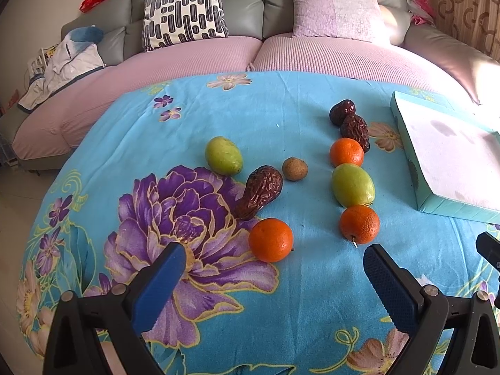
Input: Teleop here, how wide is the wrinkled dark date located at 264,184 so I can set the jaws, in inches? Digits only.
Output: 1
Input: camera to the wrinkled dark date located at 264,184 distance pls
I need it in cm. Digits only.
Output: 19
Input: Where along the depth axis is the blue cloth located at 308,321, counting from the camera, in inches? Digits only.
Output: 5
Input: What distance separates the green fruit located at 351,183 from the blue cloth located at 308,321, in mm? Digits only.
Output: 123
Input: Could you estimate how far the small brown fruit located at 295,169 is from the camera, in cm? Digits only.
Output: 21
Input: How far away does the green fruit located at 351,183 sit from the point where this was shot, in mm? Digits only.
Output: 185
